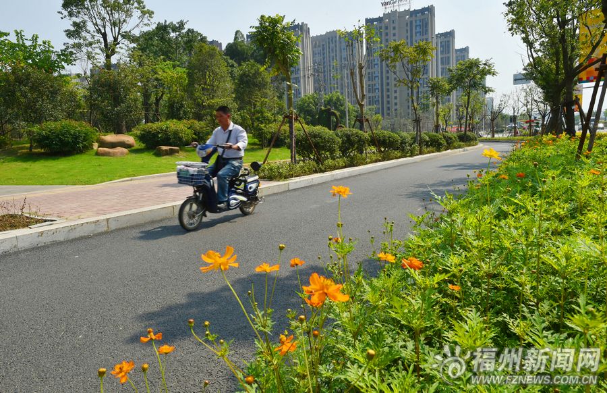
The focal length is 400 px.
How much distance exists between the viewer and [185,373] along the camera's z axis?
231cm

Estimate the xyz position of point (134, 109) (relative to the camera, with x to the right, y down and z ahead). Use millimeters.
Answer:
(-11355, -5870, 26672)

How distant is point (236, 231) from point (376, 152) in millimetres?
12434

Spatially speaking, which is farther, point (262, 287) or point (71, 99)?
point (71, 99)

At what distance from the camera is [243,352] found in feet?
8.16

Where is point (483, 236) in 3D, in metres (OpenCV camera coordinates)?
(1.11, 0.24, 2.44)

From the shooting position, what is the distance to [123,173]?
14195mm

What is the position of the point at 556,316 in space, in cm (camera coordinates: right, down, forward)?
(107, 50, 167)

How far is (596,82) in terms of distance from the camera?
20.0 feet

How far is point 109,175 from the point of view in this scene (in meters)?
13.7

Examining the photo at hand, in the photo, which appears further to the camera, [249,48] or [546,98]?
[249,48]

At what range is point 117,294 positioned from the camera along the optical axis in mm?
3543

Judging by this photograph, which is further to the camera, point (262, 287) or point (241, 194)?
point (241, 194)

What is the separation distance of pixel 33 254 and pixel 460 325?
532cm

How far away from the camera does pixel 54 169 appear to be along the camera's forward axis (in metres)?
15.4

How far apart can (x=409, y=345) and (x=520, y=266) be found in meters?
0.86

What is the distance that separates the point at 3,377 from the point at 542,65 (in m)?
19.8

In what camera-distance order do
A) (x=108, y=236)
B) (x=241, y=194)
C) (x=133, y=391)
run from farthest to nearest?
1. (x=241, y=194)
2. (x=108, y=236)
3. (x=133, y=391)

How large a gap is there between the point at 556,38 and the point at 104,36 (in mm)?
33936

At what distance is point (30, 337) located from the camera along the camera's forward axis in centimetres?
280

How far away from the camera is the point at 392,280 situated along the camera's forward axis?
6.25 ft

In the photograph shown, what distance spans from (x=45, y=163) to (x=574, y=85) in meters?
21.1

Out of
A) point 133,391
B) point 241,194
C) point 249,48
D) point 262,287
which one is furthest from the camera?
point 249,48
